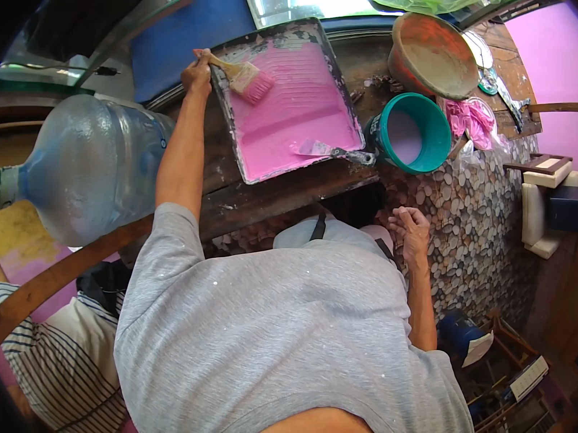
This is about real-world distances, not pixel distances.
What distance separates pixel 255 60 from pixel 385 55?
360 mm

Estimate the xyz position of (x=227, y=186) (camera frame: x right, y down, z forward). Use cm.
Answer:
(-16.2, -7.8, 56.2)

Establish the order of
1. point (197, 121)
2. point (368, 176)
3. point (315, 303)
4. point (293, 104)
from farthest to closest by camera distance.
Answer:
point (368, 176) > point (293, 104) > point (197, 121) > point (315, 303)

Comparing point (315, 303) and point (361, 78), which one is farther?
point (361, 78)

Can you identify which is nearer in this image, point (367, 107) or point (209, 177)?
point (367, 107)

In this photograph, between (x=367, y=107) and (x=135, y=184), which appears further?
(x=367, y=107)

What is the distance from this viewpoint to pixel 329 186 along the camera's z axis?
559 mm

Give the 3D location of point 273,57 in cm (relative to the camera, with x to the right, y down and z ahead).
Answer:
(-4.4, -37.6, 42.6)

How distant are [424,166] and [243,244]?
116.3 cm

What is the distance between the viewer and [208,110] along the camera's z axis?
476mm

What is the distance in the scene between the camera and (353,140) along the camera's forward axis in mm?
496

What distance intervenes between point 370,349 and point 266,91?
52.1 centimetres

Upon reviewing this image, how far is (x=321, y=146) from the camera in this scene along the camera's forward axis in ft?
1.558

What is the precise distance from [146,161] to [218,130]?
21.2 cm

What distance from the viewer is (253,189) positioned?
0.558 metres

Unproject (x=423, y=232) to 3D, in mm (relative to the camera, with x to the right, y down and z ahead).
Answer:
(268, 32, 384)

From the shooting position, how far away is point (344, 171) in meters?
0.544

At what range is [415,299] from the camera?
368mm

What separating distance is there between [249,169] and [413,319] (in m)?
0.500

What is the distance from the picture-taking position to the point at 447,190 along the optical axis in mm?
1224

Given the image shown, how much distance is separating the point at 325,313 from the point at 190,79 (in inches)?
18.09

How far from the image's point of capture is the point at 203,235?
0.591m

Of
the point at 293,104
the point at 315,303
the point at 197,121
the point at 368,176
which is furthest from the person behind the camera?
the point at 368,176
